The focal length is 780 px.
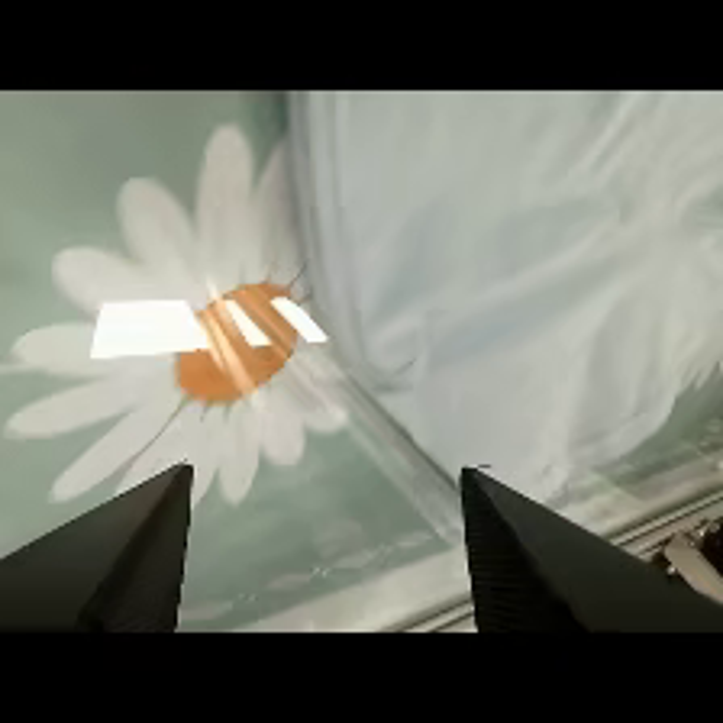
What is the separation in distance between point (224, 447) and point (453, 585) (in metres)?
0.212

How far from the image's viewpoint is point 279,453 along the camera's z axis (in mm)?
250

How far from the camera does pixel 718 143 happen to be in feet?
0.986

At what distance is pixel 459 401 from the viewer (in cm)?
29.9

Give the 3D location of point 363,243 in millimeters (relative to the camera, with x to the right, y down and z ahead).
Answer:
(7, -37, 218)

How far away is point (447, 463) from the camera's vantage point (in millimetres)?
320

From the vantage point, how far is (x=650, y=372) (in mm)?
392

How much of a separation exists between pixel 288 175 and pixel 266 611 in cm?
18.3

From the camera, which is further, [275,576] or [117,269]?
[275,576]

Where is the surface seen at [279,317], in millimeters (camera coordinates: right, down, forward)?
(-16, -16, 214)

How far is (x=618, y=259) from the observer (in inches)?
12.08

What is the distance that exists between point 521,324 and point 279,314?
11.6 centimetres

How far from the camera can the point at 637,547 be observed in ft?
1.844

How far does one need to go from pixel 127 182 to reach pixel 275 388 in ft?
0.276

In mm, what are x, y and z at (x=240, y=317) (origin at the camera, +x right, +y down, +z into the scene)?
(-26, -15, 206)

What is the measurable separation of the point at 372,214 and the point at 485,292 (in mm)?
69

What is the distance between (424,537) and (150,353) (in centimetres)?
19.3

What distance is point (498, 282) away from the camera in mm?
268

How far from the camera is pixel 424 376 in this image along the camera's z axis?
0.274 m

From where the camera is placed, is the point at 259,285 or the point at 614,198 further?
the point at 614,198
